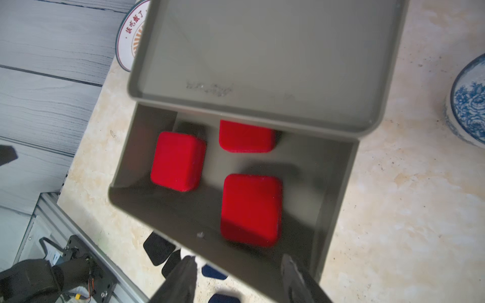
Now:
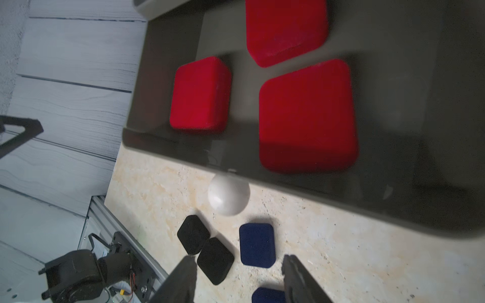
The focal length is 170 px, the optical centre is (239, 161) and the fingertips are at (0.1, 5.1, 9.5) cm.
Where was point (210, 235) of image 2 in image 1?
[175, 248]
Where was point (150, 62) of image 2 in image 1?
[140, 129]
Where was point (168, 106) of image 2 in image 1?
[152, 161]
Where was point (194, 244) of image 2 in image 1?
[160, 255]
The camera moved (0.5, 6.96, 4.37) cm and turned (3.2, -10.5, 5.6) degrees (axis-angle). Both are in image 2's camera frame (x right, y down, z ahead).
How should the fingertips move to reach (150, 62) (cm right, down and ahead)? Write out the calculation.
Match in image 1: (140, 129)
Lens distortion: small
With the camera's turn undone = (140, 129) rotated by (-3.2, 10.5, -5.6) degrees = (177, 148)
Shift in y = 148 − 62 = 86 px
Pixels from centre = 148 − 161 = -13 px
Depth = (focal length × move down − pixels from centre × move ahead) ÷ shift = (170 × 6.96 − (-13) × 4.37) ÷ 86 = (1183.2 − (-56.81)) ÷ 86 = 1240.01 ÷ 86 = 14.4 cm
Right of the camera ≈ -7.6 cm
Down from the camera ≈ -7.9 cm
Offset = (right, down, depth) − fingertips = (-7.6, -7.9, 14.4) − (0.1, 5.1, 9.5) = (-7.7, -13.0, 4.9) cm
Between the fingers? no
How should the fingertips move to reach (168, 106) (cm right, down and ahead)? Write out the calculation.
Match in image 1: (152, 161)
Lens distortion: small
With the camera's turn undone = (152, 161) rotated by (-3.2, 10.5, -5.6) degrees = (189, 177)
Shift in y = 177 − 106 = 71 px
Pixels from centre = 177 − 161 = 16 px
Depth = (focal length × move down − pixels from centre × move ahead) ÷ shift = (170 × 6.96 − 16 × 4.37) ÷ 71 = (1183.2 − 69.92) ÷ 71 = 1113.28 ÷ 71 = 15.7 cm
Right of the camera ≈ -6.6 cm
Down from the camera ≈ -4.7 cm
Offset = (right, down, depth) − fingertips = (-6.6, -4.7, 15.7) − (0.1, 5.1, 9.5) = (-6.7, -9.8, 6.2) cm
Between the fingers? no
